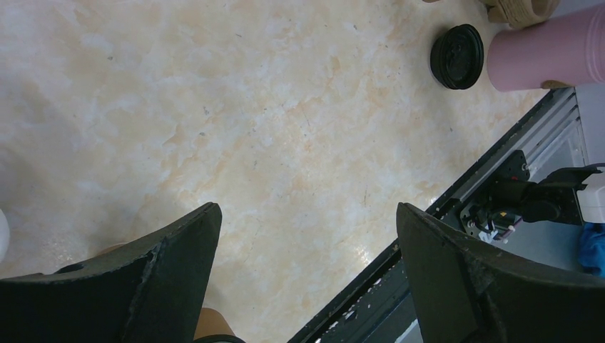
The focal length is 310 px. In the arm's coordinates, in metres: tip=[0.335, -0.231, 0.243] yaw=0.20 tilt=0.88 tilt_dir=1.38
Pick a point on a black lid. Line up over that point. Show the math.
Black lid: at (456, 53)
Spot straight below the gripper: (223, 174)
Offset right in the picture ≈ 0.342 m
Offset up in the picture ≈ 0.174 m
Picture right, in the arm's axes = (cos(yaw), sin(yaw)) = (cos(0.20), sin(0.20)) = (0.980, 0.199)
Picture up, in the arm's axes = (-sin(yaw), cos(yaw)) = (-0.199, 0.980)
Move = offset right × picture right + offset up × picture up = 0.342 × (0.980, 0.199) + 0.174 × (-0.199, 0.980) = (0.301, 0.239) m
Target = tip + move = (0.335, -0.231) + (0.301, 0.239) = (0.636, 0.008) m
Distance to move = √(0.301² + 0.239²) = 0.384 m
Already lined up (within 0.02 m)? 0.384 ≥ 0.02, so no
